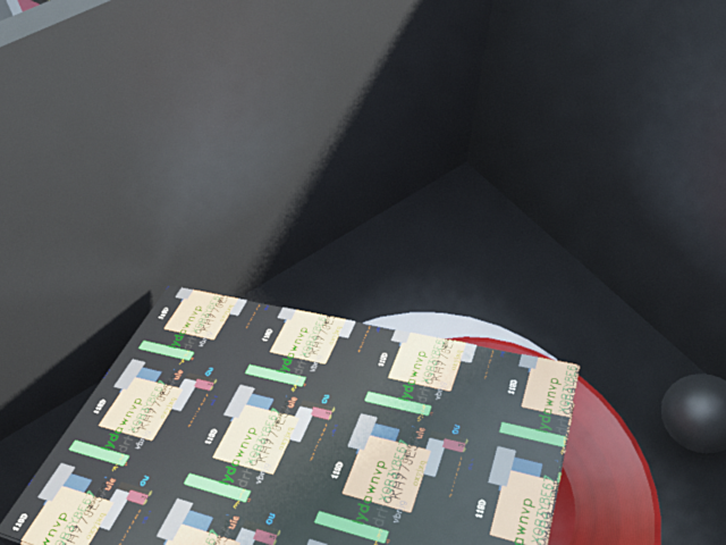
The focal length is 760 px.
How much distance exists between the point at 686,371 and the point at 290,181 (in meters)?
0.244

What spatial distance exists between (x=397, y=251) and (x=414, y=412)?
6.84 inches

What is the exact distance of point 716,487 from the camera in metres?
0.390

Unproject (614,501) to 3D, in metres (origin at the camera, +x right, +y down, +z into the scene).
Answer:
(0.120, 0.109, 0.366)

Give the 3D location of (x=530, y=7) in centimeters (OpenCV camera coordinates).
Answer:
(8.6, -13.6, 39.1)

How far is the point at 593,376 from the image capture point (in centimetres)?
42.6

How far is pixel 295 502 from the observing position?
292mm

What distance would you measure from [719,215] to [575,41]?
0.109 metres

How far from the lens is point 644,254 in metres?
0.417

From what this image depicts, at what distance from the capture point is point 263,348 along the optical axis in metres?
0.350

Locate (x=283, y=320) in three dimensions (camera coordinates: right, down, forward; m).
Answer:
(-0.038, 0.023, 0.361)

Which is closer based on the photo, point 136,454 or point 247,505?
point 247,505

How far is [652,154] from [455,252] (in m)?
0.137

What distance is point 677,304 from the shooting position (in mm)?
416

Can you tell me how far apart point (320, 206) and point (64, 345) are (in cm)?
16.0

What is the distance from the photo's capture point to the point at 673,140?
360mm

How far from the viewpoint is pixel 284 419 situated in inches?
12.61

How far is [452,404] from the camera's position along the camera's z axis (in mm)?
316

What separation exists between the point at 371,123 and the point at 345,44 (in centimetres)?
6.3
